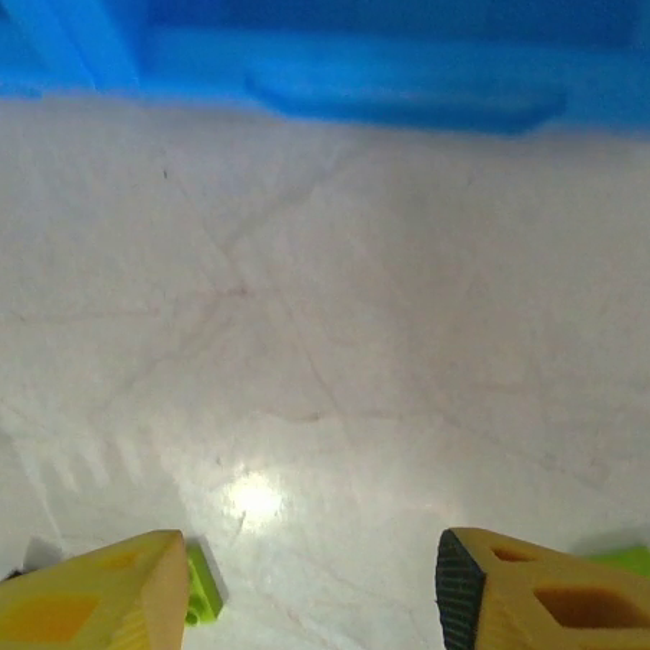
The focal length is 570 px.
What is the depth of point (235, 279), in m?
0.209
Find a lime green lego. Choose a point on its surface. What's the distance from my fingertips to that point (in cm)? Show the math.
Where the fingertips would meet: at (312, 560), depth ≈ 9.3 cm
Lime green lego: at (206, 603), depth ≈ 23.5 cm
Forward = object depth − fingertip depth = 23.5 − 9.3 = 14.2 cm
Right of the fingertips ≈ -4.2 cm
Down from the fingertips ≈ 7.2 cm
Distance = √(forward² + right² + down²) = √(14.2² + (-4.2)² + 7.2²) = 16.5 cm
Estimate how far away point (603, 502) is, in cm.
20.0
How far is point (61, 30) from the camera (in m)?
0.129
